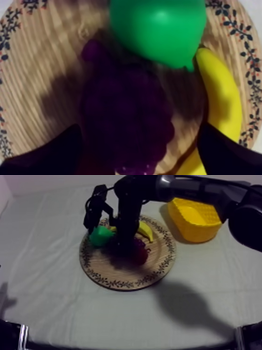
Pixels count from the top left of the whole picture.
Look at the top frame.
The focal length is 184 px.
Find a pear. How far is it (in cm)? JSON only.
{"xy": [158, 29], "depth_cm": 9.9}
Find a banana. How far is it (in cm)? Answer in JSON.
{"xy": [222, 99], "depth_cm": 14.4}
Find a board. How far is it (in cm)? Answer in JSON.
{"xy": [35, 71], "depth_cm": 13.5}
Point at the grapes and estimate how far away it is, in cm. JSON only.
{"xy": [124, 113], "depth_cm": 11.5}
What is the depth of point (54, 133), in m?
0.152
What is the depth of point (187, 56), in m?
0.126
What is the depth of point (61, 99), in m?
0.147
